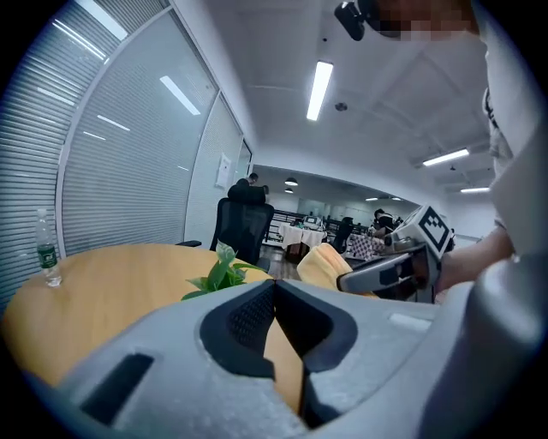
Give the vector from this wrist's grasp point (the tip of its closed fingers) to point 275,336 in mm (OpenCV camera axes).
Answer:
(-7, 269, 168)

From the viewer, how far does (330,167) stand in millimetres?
3242

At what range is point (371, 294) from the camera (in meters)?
0.13

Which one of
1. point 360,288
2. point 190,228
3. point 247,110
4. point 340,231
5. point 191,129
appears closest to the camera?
point 360,288

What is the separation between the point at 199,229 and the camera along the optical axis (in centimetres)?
153.2

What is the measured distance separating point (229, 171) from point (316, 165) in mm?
2316

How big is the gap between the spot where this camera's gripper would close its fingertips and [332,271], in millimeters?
90

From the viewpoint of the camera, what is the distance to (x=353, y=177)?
10.555 ft

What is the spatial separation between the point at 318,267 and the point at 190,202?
1515 mm

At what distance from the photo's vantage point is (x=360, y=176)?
3.19 meters

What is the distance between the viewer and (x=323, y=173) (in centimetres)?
328.7

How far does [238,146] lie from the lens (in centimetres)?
221.7

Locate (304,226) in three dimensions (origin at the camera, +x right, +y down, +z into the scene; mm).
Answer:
(609, 186, 2613)

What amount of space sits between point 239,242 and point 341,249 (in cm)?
258.5

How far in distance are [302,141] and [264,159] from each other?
1.17m

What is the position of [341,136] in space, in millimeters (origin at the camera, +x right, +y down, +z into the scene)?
(1861, -2271, 3045)

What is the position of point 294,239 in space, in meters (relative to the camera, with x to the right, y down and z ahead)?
(0.382, 0.414, 2.402)

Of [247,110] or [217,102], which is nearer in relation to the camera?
[217,102]

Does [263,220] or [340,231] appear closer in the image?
[263,220]

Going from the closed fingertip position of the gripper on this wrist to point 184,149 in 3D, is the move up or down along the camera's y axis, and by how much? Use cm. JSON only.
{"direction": "up", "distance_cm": 70.2}

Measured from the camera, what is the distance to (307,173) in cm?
334.4

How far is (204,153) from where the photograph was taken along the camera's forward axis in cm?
131.8

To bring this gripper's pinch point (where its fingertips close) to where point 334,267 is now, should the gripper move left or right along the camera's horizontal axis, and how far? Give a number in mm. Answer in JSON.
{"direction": "right", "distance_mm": 75}

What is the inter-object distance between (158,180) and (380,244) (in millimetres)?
3545

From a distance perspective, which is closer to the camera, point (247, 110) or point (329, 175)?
point (247, 110)

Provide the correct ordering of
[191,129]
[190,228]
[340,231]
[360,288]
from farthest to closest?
1. [340,231]
2. [190,228]
3. [191,129]
4. [360,288]

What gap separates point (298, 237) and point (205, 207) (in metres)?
1.65
